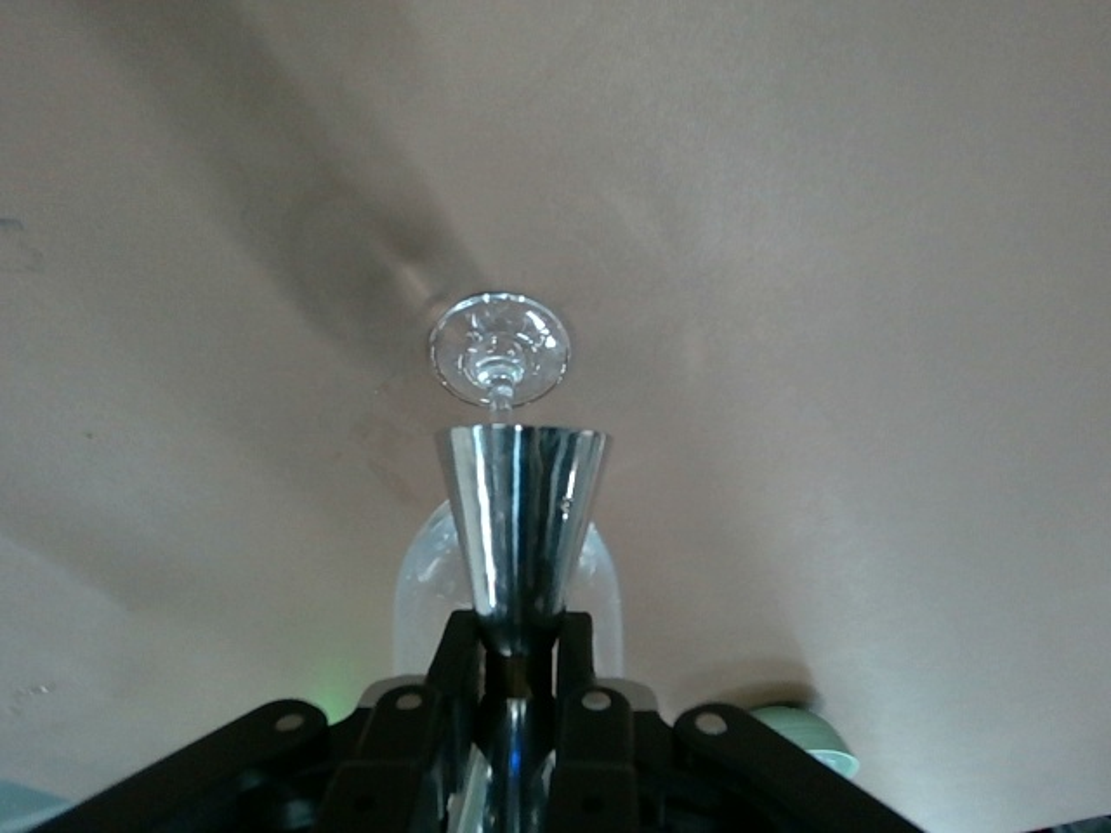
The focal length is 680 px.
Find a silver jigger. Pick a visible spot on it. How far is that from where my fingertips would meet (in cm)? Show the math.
Where the fingertips would meet: pixel (518, 678), depth ≈ 16.4 cm
Silver jigger: pixel (523, 481), depth ≈ 14.8 cm
Ahead = object depth - fingertip depth = 14.8 - 16.4 = -1.6 cm
Right of the fingertips ≈ 0.2 cm
Down from the fingertips ≈ -5.0 cm
Straight-line distance = √(ahead² + right² + down²) = √((-1.6)² + 0.2² + (-5.0)²) = 5.3 cm
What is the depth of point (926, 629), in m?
0.568
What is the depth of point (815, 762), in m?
0.102
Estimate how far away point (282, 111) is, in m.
0.249
